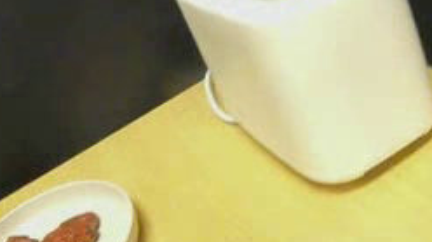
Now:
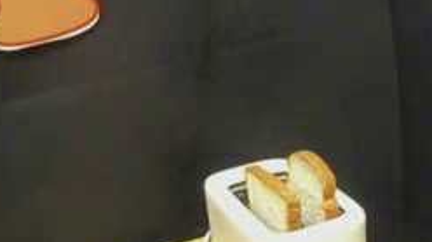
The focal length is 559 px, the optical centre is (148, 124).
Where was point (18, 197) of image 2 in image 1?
out of view
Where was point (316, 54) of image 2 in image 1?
out of view
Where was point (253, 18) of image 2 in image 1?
out of view
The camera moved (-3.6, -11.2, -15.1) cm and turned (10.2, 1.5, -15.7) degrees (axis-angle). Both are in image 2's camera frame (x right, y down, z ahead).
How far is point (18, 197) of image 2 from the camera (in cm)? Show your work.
Match in image 1: out of view, so can't triangulate
Depth by eye ≈ 80.2 cm
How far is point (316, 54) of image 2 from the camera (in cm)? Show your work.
Match in image 1: out of view, so can't triangulate
Depth by eye ≈ 85.1 cm
